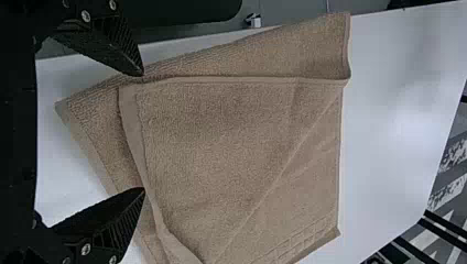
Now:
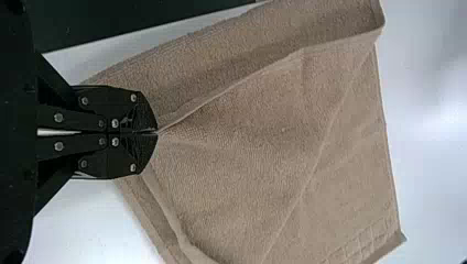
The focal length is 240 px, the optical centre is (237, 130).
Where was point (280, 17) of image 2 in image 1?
[270, 47]
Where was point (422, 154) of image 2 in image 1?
[364, 168]
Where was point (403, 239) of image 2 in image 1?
[338, 233]
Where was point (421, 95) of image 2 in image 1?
[372, 121]
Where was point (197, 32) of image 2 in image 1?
[195, 53]
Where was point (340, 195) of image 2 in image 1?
[295, 198]
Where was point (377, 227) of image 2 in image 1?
[319, 224]
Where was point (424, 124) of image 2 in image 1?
[370, 145]
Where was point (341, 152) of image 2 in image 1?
[302, 164]
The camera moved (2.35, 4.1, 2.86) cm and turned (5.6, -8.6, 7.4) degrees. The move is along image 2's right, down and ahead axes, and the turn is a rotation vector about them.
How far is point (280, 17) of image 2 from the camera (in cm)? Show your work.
Match in image 1: (270, 47)
Lens distortion: small
Corrected for the turn = (270, 47) rotated by (-5.6, 8.6, -7.4) degrees = (296, 65)
Shift in y = 65 − 17 = 48 px
Pixels from centre = 65 − 130 = -65 px
Depth = (focal length × move down − pixels from centre × move ahead) ÷ shift = (240 × 4.1 − (-65) × 2.86) ÷ 48 = (984 − (-185.9)) ÷ 48 = 1169.9 ÷ 48 = 24.4 cm
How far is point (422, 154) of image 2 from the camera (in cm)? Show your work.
Match in image 1: (364, 168)
Lens distortion: small
Corrected for the turn = (364, 168) rotated by (-5.6, 8.6, -7.4) degrees = (424, 176)
Shift in y = 176 − 154 = 22 px
Pixels from centre = 176 − 130 = 46 px
Depth = (focal length × move down − pixels from centre × move ahead) ÷ shift = (240 × 4.1 − 46 × 2.86) ÷ 22 = (984 − 131.56) ÷ 22 = 852.44 ÷ 22 = 38.7 cm
